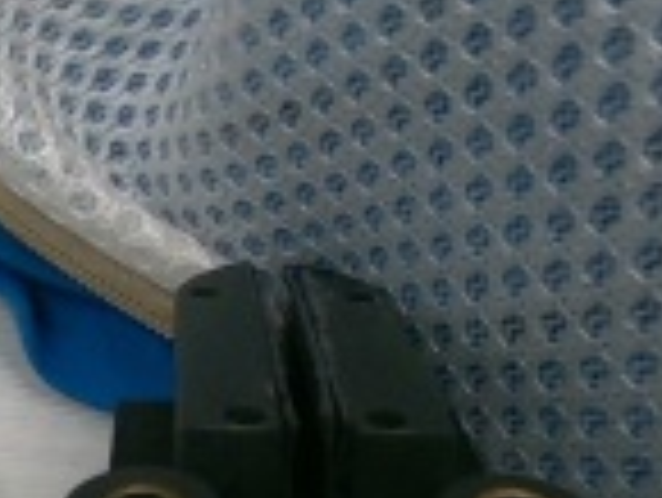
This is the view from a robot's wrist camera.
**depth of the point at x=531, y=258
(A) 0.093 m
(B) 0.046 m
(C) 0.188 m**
A

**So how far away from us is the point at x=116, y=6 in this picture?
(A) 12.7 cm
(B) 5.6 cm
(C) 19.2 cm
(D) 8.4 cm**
A

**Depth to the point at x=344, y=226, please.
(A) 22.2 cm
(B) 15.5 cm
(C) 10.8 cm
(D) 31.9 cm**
C

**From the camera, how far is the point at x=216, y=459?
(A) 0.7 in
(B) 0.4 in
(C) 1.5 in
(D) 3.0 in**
D

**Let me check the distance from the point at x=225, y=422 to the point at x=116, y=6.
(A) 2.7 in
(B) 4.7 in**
A

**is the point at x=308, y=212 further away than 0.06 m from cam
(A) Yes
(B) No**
A

